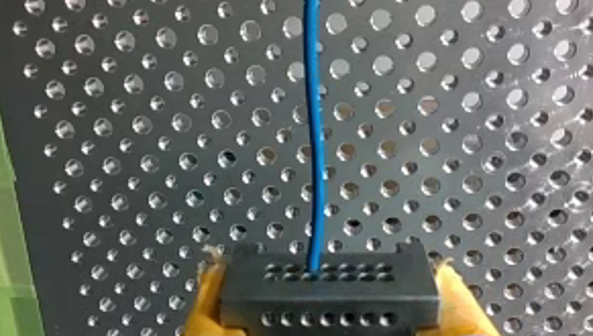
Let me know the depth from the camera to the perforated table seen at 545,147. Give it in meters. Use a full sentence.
The range from the camera to the perforated table seen at 545,147 is 0.287 m.
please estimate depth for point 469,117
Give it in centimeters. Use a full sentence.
The z-distance from the camera to point 469,117 is 28.7 cm.
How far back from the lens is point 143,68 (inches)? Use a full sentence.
From the viewpoint of this photo, point 143,68 is 11.8 in away.
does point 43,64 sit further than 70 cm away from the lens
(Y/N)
N
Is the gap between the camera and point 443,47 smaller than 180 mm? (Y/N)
N
